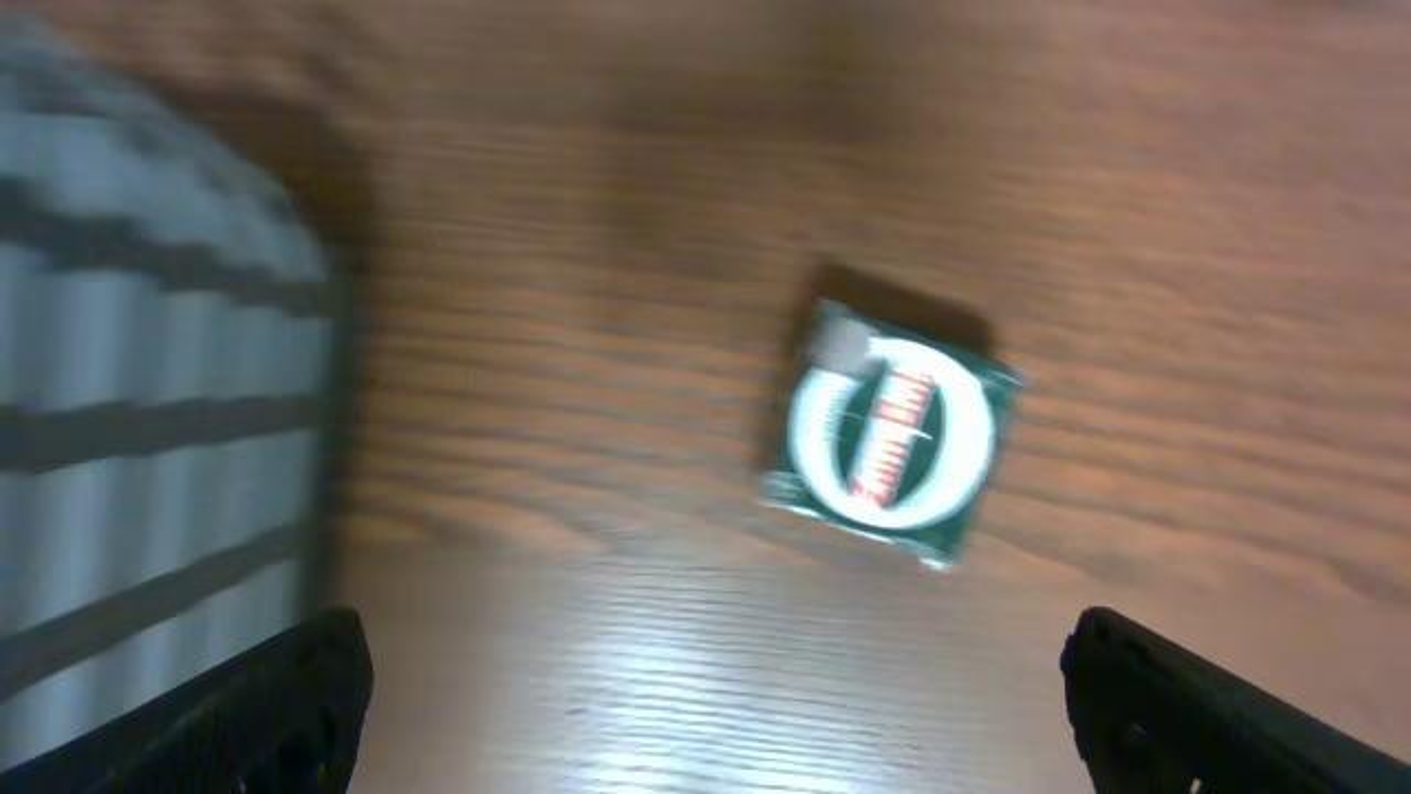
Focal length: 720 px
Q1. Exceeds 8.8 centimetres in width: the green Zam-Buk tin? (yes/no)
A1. No

